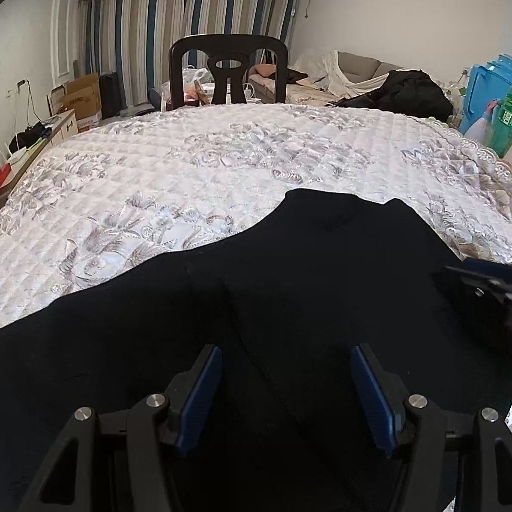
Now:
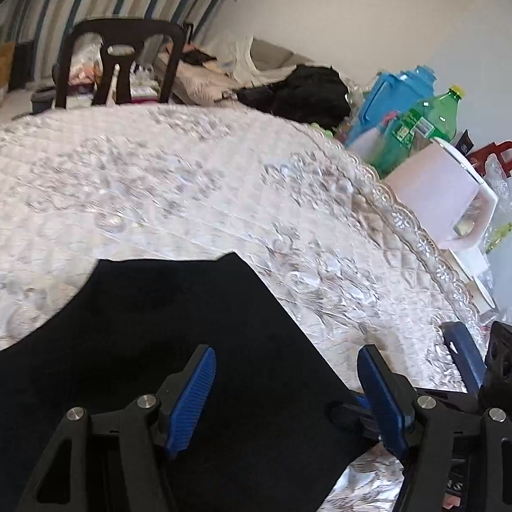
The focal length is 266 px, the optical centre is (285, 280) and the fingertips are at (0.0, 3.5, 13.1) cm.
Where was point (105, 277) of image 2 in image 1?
[304, 204]
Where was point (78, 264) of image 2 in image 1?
[264, 201]
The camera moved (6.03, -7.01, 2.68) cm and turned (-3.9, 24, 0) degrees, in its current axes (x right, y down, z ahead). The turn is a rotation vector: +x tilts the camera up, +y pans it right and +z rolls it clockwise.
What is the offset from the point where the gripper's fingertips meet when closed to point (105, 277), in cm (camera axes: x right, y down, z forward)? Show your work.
In image 1: (304, 204)
Lens distortion: noticeable, but triangulation still works here
With the camera's turn undone = (304, 204) rotated by (3.9, -24, 0) degrees = (188, 178)
Parallax in y = 178 − 277 = -99 px
Pixels from centre = 178 − 280 = -102 px
Depth = (focal length × move down − pixels from centre × move ahead) / parallax = (266 × (-7.01) − (-102) × 2.68) / (-99) = (-1864.66 − (-273.36)) / (-99) = -1591.3 / (-99) = 16.1 cm
Right of the camera ≈ -13.1 cm
Down from the camera ≈ -0.2 cm
From the fingertips = (right, down, depth) − fingertips = (-13.1, -0.2, 16.1) − (0.0, 3.5, 13.1) = (-13.1, -3.7, 3.0) cm
Would the fingertips close on that exact spot? no
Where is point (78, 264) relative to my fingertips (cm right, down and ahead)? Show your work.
In image 1: (264, 201)
Lens distortion: noticeable, but triangulation still works here
With the camera's turn undone = (264, 201) rotated by (3.9, -24, 0) degrees = (138, 168)
Parallax in y = 168 − 264 = -96 px
Pixels from centre = 168 − 280 = -112 px
Depth = (focal length × move down − pixels from centre × move ahead) / parallax = (266 × (-7.01) − (-112) × 2.68) / (-96) = (-1864.66 − (-300.16)) / (-96) = -1564.5 / (-96) = 16.3 cm
Right of the camera ≈ -16.4 cm
Down from the camera ≈ -1.3 cm
From the fingertips = (right, down, depth) − fingertips = (-16.4, -1.3, 16.3) − (0.0, 3.5, 13.1) = (-16.4, -4.8, 3.2) cm
Would the fingertips close on that exact spot? no
